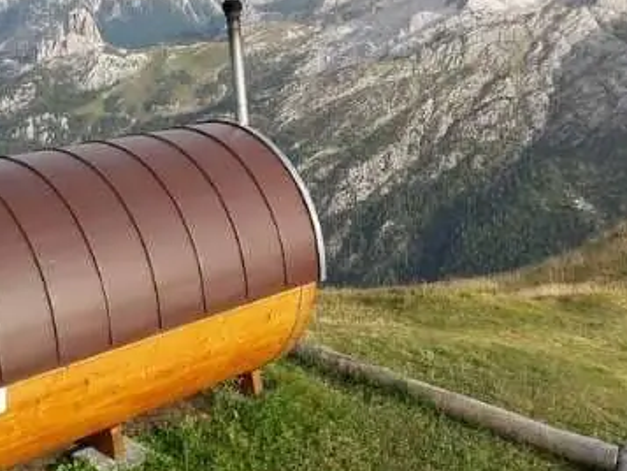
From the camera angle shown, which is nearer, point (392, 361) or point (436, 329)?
point (392, 361)

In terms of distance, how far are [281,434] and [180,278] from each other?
3626 mm

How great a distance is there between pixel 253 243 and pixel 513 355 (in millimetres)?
9505

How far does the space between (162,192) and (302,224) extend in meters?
2.58

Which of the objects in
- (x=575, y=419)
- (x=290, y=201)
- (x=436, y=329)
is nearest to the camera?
(x=290, y=201)

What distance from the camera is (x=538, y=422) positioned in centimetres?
1801

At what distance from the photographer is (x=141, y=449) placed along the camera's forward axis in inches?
617

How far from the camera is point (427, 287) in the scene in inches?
1275

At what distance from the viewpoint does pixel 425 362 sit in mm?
21589

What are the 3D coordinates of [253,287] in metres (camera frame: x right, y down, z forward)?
(-0.93, 0.80, 15.74)

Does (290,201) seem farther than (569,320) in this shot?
No

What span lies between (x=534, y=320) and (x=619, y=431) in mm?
9151

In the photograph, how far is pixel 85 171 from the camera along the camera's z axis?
14.9 m

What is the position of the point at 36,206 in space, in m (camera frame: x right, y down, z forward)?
(-3.78, -0.39, 13.71)

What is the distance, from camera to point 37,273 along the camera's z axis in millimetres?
13017

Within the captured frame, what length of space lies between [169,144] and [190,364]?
3.57 m

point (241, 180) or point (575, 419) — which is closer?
point (241, 180)

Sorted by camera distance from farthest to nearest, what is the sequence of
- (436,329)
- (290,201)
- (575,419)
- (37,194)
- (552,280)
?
(552,280)
(436,329)
(575,419)
(290,201)
(37,194)

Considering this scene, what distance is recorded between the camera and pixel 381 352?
864 inches

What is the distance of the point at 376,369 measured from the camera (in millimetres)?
19603

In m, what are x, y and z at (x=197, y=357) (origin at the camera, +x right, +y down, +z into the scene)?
(-1.75, 1.83, 15.37)

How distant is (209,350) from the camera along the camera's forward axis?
1553 centimetres

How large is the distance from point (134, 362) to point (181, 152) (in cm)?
366
